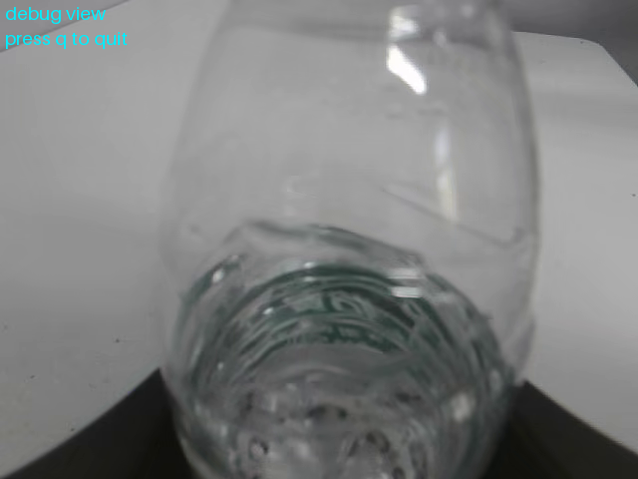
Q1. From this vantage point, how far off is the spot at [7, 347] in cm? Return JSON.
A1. {"estimate_cm": 18.4}

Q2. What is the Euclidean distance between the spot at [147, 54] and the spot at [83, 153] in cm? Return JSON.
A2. {"estimate_cm": 17.6}

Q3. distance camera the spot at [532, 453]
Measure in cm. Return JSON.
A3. {"estimate_cm": 7.3}

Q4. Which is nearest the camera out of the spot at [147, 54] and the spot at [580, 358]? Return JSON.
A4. {"estimate": "spot at [580, 358]"}

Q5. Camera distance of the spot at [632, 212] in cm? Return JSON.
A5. {"estimate_cm": 26.8}

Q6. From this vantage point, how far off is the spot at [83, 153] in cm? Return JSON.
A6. {"estimate_cm": 29.8}

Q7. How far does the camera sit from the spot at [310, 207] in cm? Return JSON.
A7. {"estimate_cm": 26.2}

